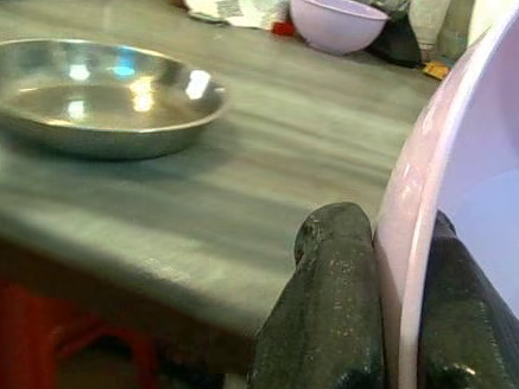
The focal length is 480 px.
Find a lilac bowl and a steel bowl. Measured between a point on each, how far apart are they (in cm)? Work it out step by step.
Lilac bowl: at (337, 25), depth ≈ 62.5 cm
Steel bowl: at (87, 99), depth ≈ 33.4 cm
Gap across the image ≈ 23.9 cm
Depth gap = 62.5 - 33.4 = 29.1 cm
Straight-line distance = sqrt(gap across the image^2 + depth gap^2) = sqrt(23.9^2 + 29.1^2) = 37.7 cm
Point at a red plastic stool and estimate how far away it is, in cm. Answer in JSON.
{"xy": [7, 336], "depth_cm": 52.3}
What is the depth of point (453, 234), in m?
0.073
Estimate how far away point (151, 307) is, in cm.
22.5
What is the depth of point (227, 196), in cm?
29.1
